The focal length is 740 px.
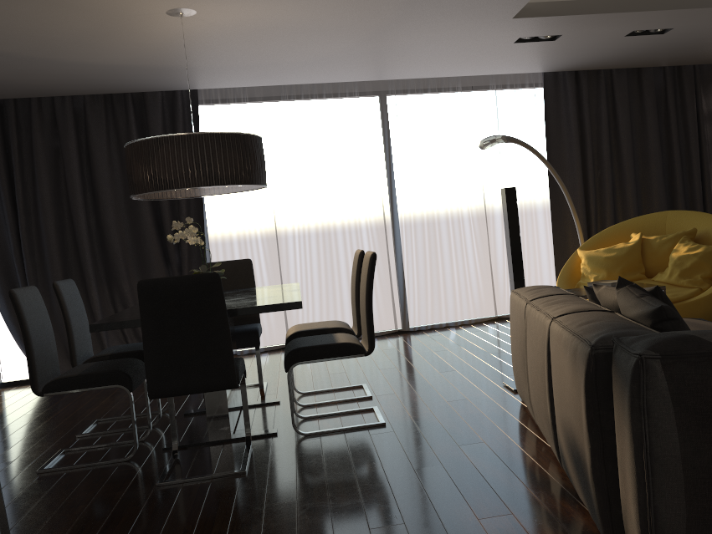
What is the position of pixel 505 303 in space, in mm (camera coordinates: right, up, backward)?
(1591, -391, -7734)

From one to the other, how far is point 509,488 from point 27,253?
5208 mm

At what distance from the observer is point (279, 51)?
18.3 ft

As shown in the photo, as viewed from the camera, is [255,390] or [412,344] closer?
[255,390]

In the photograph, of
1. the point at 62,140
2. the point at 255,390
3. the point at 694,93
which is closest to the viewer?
the point at 255,390

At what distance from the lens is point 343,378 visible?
5.55 metres

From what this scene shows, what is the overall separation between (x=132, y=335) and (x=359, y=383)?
2583 millimetres

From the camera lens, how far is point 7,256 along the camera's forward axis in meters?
6.81

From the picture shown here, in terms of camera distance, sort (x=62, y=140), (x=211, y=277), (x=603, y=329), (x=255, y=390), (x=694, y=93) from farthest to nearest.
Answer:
(x=694, y=93), (x=62, y=140), (x=255, y=390), (x=211, y=277), (x=603, y=329)

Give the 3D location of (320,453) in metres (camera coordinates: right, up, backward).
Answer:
(-0.17, -0.93, -3.73)

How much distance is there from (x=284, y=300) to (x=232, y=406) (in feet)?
2.71

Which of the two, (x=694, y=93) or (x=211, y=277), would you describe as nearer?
(x=211, y=277)

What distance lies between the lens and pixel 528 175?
7738 millimetres

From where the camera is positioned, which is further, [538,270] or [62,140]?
[538,270]

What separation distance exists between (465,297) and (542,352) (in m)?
4.59

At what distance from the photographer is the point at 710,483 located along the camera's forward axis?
1896 mm

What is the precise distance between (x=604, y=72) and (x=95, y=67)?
16.4 ft

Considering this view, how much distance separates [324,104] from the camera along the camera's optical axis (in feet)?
24.2

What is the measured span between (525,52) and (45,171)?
171 inches

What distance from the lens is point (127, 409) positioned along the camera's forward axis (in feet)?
17.5

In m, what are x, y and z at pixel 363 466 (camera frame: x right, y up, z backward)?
(0.04, -0.92, -3.44)

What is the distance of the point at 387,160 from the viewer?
24.6ft

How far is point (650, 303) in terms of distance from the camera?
255 cm
